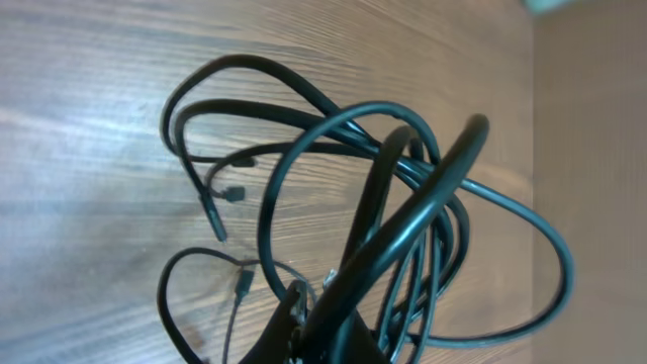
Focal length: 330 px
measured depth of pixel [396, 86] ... 19.4 in
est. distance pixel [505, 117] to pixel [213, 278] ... 25.0 in
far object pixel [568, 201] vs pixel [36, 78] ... pixel [568, 201]
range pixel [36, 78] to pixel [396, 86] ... 16.3 in
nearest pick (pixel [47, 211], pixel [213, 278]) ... pixel [47, 211]
